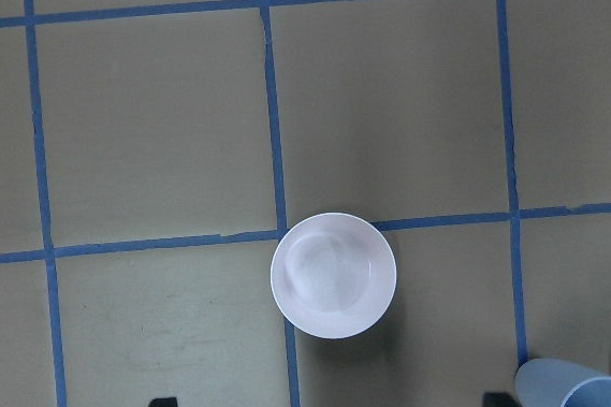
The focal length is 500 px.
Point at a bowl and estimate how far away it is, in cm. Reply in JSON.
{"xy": [334, 273], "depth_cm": 51.3}
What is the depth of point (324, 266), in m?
0.51
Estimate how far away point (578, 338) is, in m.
0.52
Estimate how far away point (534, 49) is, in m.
0.51
